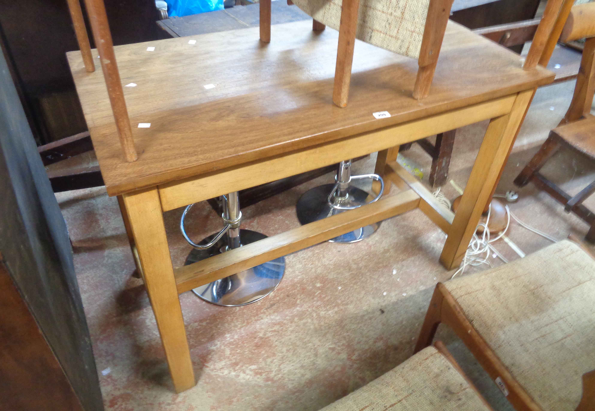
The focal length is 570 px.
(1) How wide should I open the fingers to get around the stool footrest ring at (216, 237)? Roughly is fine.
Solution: 0.2 metres.
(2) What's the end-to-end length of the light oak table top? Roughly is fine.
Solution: 1.2 metres.
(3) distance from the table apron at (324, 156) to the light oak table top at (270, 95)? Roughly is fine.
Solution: 0.2 metres.
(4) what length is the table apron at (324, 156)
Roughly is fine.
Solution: 0.9 metres.
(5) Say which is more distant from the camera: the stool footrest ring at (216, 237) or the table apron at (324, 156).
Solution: The stool footrest ring.
